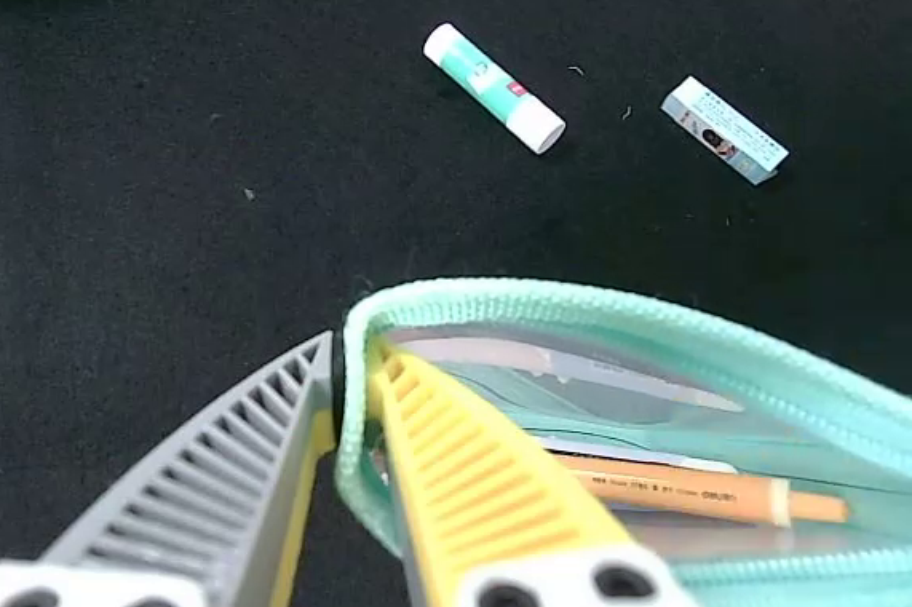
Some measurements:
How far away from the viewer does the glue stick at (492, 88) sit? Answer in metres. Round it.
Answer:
0.30 metres
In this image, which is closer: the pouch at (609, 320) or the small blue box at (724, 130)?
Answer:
the pouch
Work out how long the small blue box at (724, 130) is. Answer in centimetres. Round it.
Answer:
5 centimetres
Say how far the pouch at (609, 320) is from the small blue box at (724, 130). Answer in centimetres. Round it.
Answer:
19 centimetres
